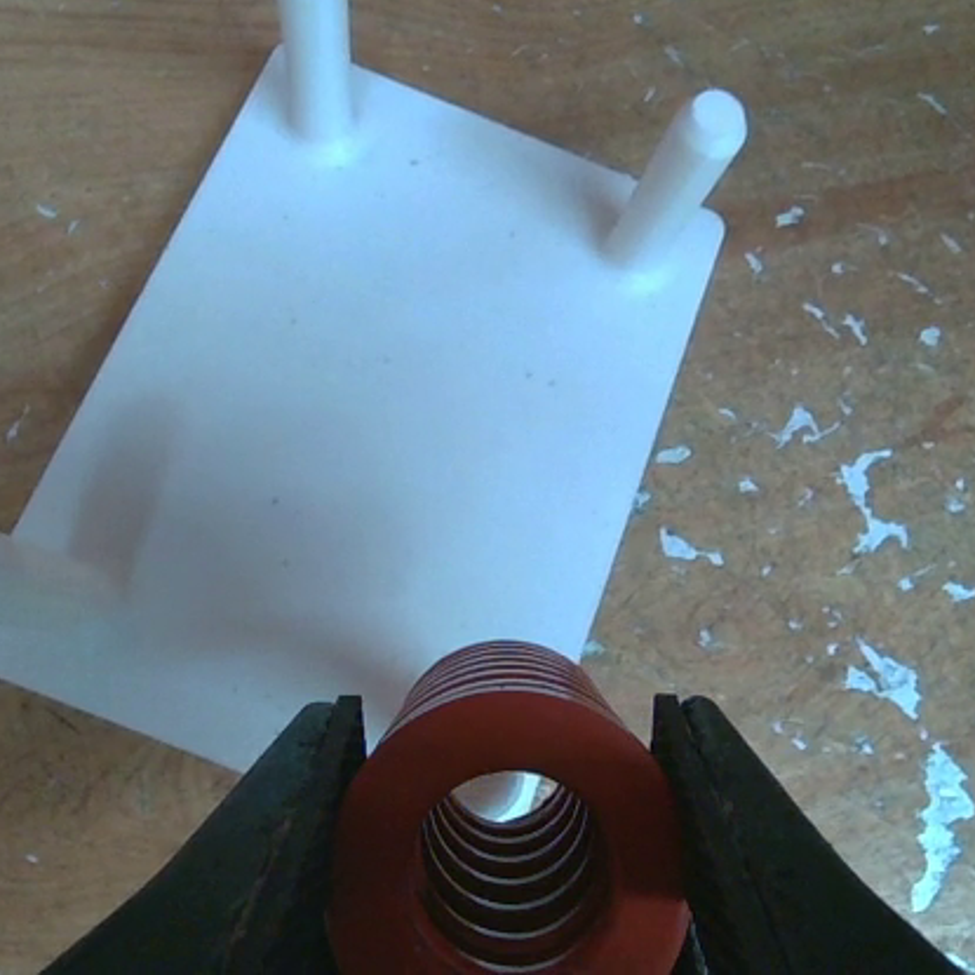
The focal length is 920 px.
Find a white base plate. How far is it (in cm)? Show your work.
Location: (355, 447)
Edges: (221, 762), (483, 121)
Size in pixels = √((483 - 221)² + (762 - 121)²) = 692 px
Physical size ≈ 15.7 cm
Depth = focal length · physical size / size in pixels = 920 · 15.7 / 692 = 20.9 cm
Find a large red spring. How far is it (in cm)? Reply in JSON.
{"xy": [569, 886], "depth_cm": 9.3}
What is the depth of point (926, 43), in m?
0.271
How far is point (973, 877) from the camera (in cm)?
21.0
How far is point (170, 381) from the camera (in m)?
0.200
